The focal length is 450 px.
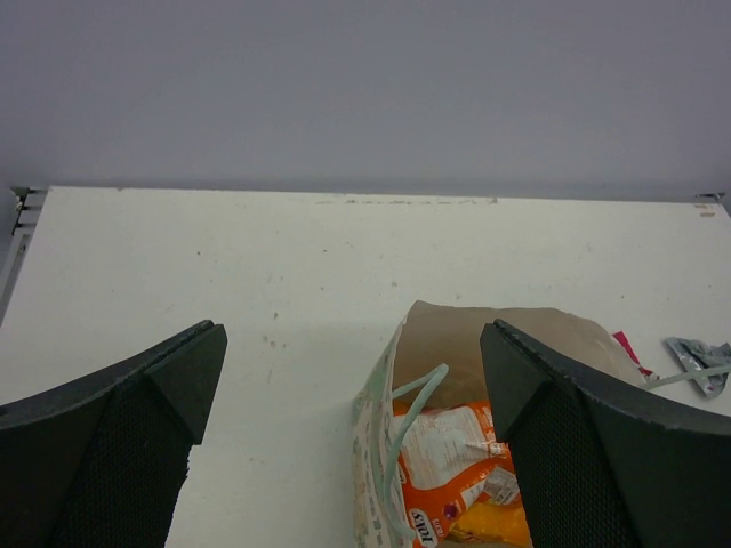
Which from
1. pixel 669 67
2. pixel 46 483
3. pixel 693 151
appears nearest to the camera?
pixel 46 483

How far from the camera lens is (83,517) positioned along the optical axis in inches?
3.08

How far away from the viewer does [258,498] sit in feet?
1.496

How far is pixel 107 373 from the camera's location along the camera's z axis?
9.7cm

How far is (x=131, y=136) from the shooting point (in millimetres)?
549

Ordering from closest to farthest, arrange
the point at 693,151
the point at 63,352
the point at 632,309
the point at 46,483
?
1. the point at 46,483
2. the point at 63,352
3. the point at 632,309
4. the point at 693,151

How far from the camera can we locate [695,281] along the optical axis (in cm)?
69.5

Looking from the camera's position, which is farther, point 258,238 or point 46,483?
point 258,238

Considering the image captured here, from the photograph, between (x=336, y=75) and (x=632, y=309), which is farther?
(x=632, y=309)

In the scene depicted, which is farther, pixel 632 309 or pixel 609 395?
pixel 632 309

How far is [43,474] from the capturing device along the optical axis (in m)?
0.069

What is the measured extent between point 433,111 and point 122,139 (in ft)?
1.293

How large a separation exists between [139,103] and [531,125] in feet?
1.648

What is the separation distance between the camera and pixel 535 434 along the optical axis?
4.31 inches

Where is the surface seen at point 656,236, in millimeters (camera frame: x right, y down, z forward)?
(471, -68, 733)

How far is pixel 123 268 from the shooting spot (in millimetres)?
566

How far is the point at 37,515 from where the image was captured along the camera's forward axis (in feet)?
0.224

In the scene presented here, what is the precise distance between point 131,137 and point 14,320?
0.841 ft

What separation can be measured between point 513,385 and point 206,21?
0.474 metres

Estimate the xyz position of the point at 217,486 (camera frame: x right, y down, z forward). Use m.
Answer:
(-0.160, 0.216, 0.456)

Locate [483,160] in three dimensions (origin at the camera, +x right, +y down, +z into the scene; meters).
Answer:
(0.166, -0.176, 0.667)

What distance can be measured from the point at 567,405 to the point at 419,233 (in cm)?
57.8

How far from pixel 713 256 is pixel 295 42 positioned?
0.730m
